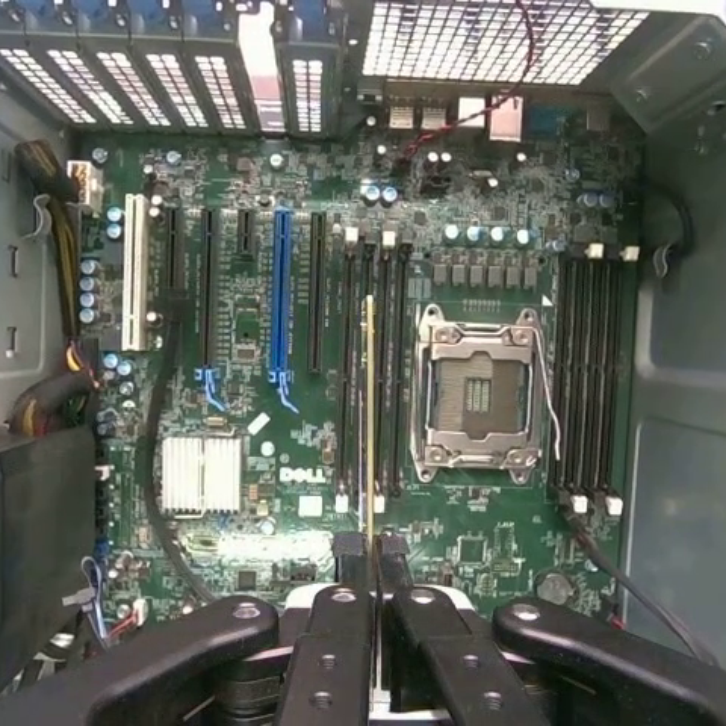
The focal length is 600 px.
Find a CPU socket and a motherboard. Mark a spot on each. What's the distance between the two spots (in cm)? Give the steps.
CPU socket: at (475, 409), depth: about 34.5 cm
Motherboard: at (404, 347), depth: about 34.4 cm
Gap in the image plane: about 5.5 cm
Depth gap = 34.5 - 34.4 = 0.1 cm
Straight-line distance = sqrt(gap in the image plane^2 + depth gap^2) = sqrt(5.5^2 + 0.1^2) = 5.5 cm
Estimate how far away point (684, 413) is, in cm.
30.2
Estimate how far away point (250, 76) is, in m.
0.262
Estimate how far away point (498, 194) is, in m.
0.342
